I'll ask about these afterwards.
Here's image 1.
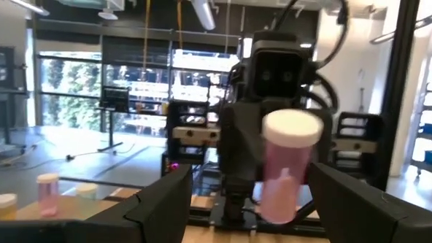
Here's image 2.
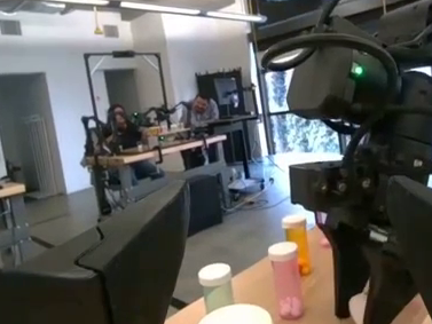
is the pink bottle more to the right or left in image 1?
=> Left
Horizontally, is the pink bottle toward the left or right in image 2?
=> Right
